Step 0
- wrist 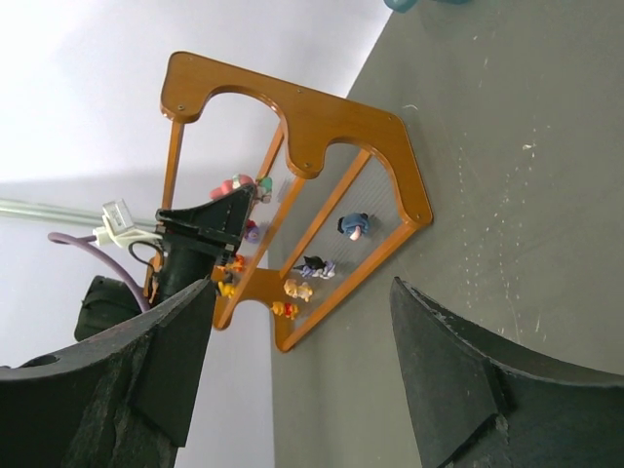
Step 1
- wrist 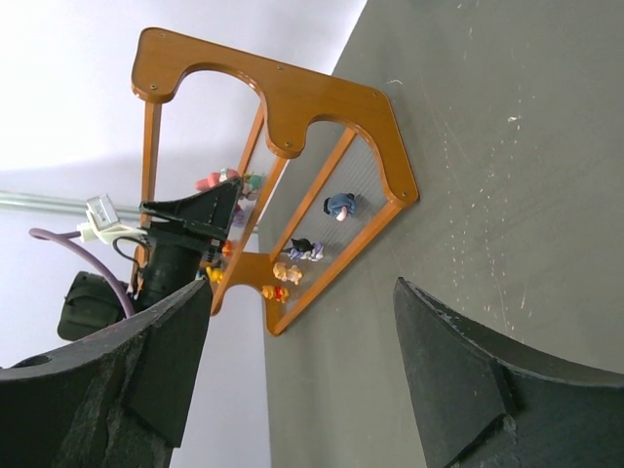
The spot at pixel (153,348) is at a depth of 9 centimetres.
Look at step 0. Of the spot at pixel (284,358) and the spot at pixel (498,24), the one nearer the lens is the spot at pixel (498,24).
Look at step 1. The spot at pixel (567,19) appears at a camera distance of 29 centimetres.
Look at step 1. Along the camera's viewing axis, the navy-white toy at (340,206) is 52 centimetres out.
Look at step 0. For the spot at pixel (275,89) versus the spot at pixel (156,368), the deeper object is the spot at pixel (275,89).
